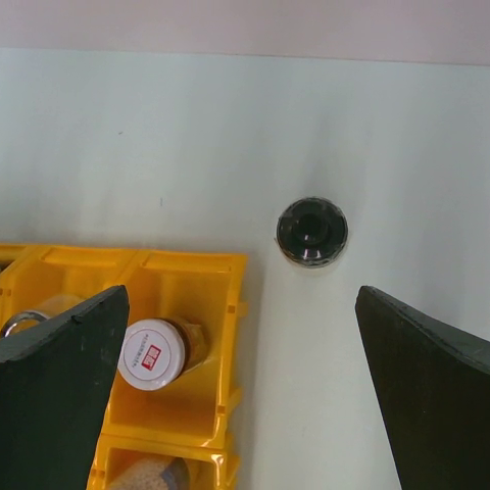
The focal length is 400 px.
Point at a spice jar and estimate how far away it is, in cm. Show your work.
Pixel: (161, 347)
Edge pixels: (163, 319), (163, 386)
Size in pixels = 386 - 319 = 67 px
Physical size ≈ 5.7 cm
Distance from the camera = focal length · physical size / size in pixels = 400 · 5.7 / 67 = 34.0 cm
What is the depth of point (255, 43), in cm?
45.0
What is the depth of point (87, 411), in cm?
11.2
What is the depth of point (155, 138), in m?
0.484
